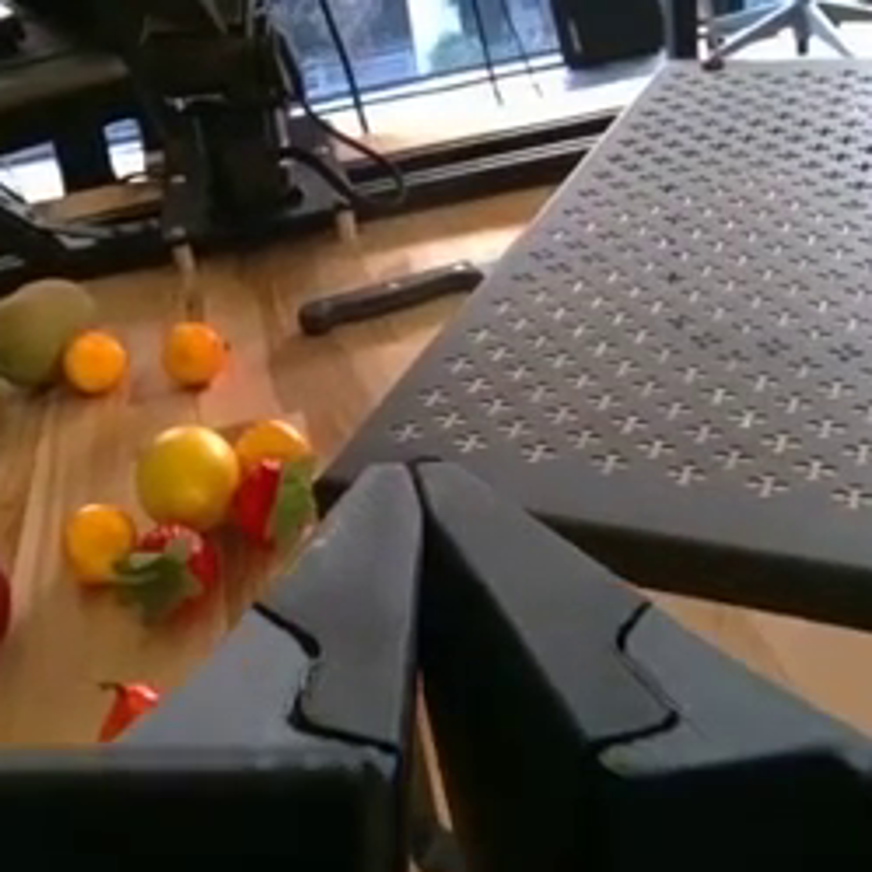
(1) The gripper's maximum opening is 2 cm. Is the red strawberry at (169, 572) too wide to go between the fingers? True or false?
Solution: true
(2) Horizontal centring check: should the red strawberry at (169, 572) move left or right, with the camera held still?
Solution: right
